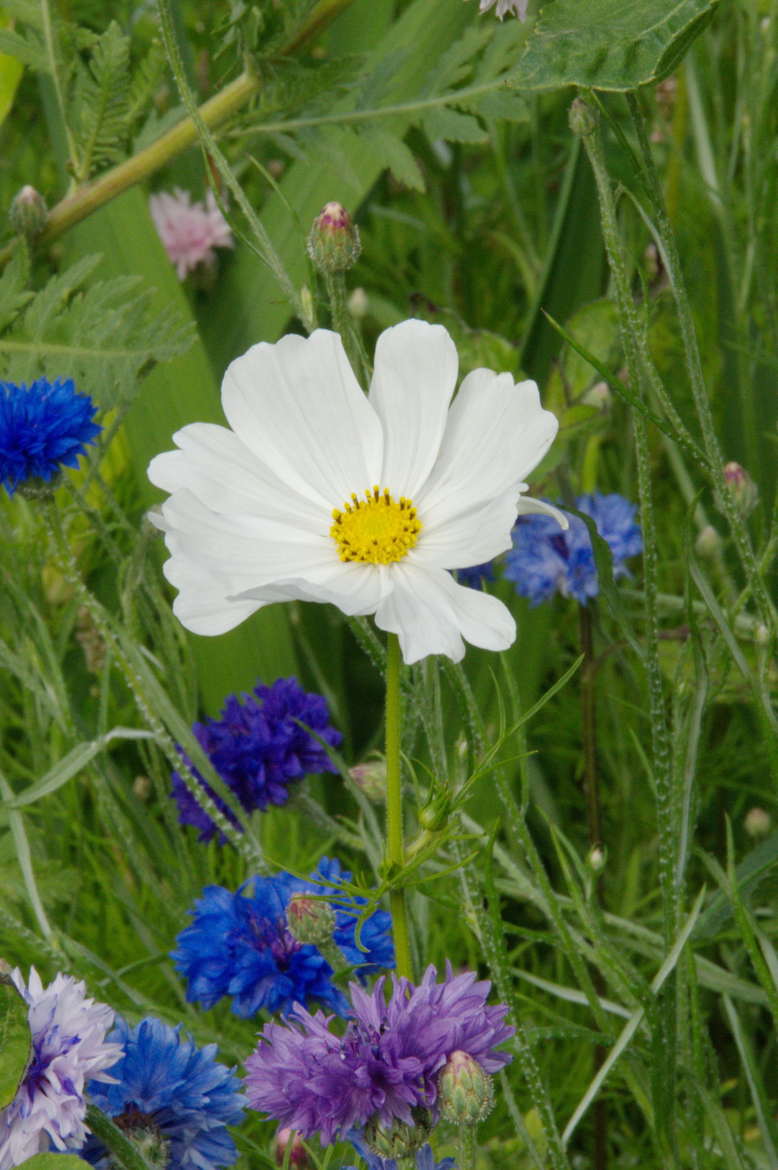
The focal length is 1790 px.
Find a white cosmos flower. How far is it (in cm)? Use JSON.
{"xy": [352, 489], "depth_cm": 34.1}
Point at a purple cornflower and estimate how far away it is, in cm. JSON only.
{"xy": [375, 1054], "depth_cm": 28.7}
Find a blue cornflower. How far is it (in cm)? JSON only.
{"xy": [269, 947], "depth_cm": 35.1}
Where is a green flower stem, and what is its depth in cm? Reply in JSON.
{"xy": [396, 805], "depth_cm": 28.6}
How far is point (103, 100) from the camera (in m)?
0.450
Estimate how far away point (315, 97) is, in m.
0.445
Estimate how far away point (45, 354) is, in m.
0.426
